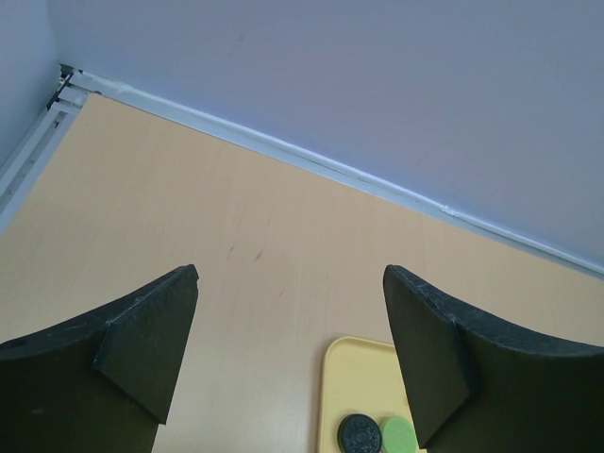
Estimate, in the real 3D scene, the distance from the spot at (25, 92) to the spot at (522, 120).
60.6 centimetres
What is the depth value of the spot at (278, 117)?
52.1 centimetres
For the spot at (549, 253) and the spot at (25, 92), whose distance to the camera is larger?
The spot at (549, 253)
